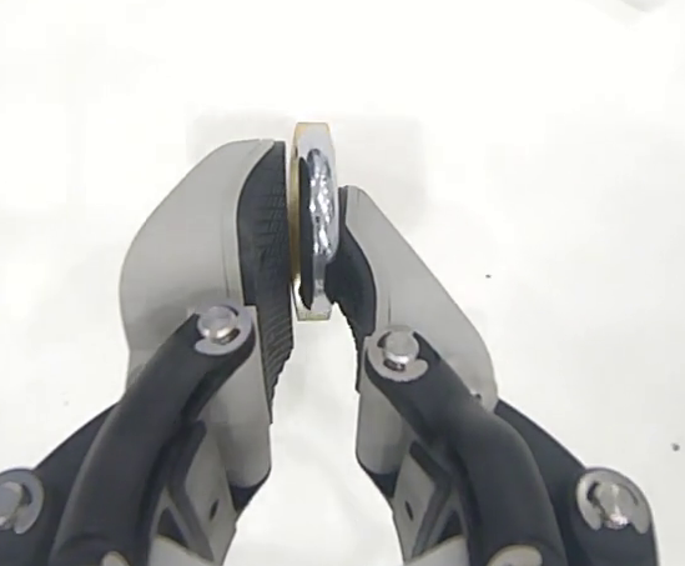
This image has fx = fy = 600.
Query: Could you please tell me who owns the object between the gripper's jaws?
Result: Sorry, the photo can't show that.
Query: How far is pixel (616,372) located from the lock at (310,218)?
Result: 13.9 cm
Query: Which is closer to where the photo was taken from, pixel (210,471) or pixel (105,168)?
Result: pixel (210,471)
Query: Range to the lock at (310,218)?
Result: 10.1 cm
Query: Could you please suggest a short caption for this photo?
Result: Gripper with a shiny metal object
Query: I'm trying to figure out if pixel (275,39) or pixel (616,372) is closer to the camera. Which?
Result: pixel (275,39)
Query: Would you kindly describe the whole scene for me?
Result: A grey and black two-jawed gripper reaches in from the bottom of the view, with a shiny silver and gold-coloured metal object between its fingertips. The surface behind it is white and mostly bare, apart from a few small dark specks.
